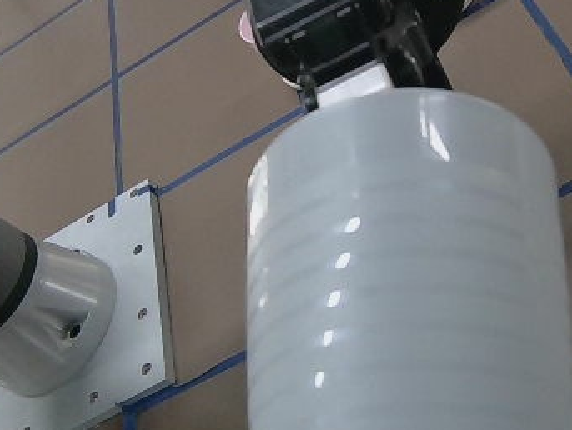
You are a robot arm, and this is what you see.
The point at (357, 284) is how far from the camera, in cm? 13.6 cm
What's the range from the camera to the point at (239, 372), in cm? 66.7 cm
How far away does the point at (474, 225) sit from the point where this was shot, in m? 0.137 m
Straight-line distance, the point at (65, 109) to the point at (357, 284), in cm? 98.5 cm
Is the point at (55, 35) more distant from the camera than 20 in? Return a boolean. True
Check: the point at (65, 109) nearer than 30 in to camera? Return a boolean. False
